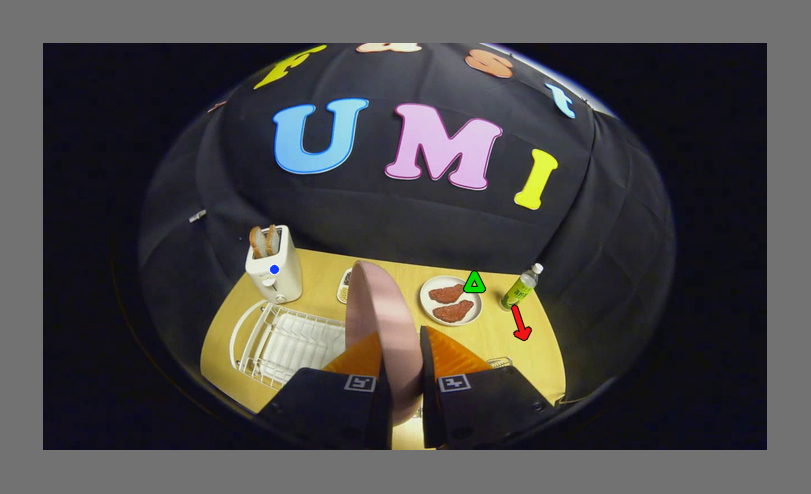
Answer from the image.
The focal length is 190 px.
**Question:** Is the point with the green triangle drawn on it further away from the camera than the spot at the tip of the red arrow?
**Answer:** yes

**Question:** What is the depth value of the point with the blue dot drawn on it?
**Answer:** 34.9 cm

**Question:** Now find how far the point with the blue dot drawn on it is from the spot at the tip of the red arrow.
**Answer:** 72.4 cm

